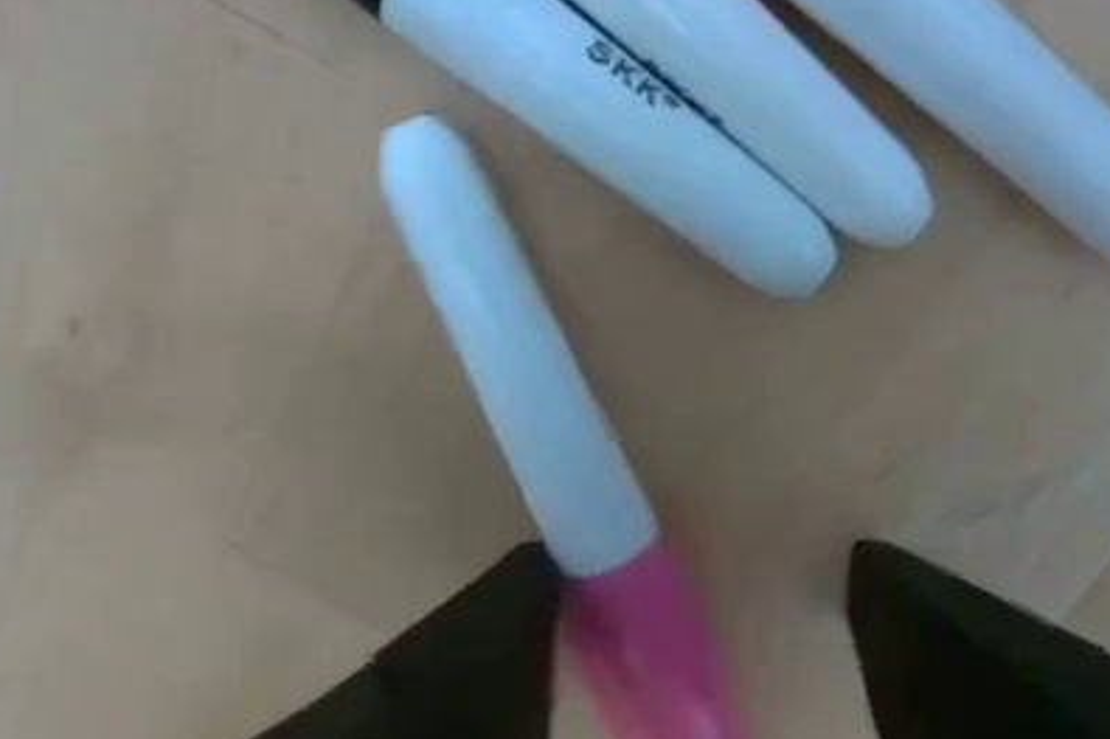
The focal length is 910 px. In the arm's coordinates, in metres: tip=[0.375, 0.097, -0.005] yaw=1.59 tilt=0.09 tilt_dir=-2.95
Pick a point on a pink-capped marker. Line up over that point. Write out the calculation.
Pink-capped marker: at (639, 628)
Spot straight below the gripper: (696, 576)
Gap right in the picture ~ -0.007 m
Gap up in the picture ~ -0.003 m
Picture right, in the arm's axes = (cos(yaw), sin(yaw)) = (cos(1.59), sin(1.59)) = (-0.019, 1.000)
Picture up, in the arm's axes = (-sin(yaw), cos(yaw)) = (-1.000, -0.019)
Move = gap right * picture right + gap up * picture up = -0.007 * (-0.019, 1.000) + (-0.003) * (-1.000, -0.019) = (0.003, -0.007) m
Goal = tip + move = (0.375, 0.097) + (0.003, -0.007) = (0.378, 0.090) m
Distance to move = sqrt(0.003**2 + (-0.007)**2) = 0.008 m
Lined up before the move (within 0.02 m)? 0.008 < 0.02, so yes
